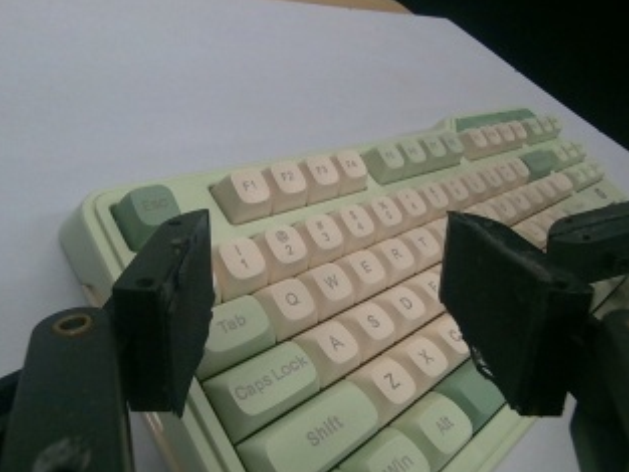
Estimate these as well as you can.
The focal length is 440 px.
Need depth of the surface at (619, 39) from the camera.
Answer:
about 64.9 cm
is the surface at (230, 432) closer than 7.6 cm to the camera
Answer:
no
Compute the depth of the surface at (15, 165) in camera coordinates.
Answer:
about 17.2 cm
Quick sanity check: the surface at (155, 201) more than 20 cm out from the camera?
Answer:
no
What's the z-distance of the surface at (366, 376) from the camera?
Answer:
about 13.7 cm
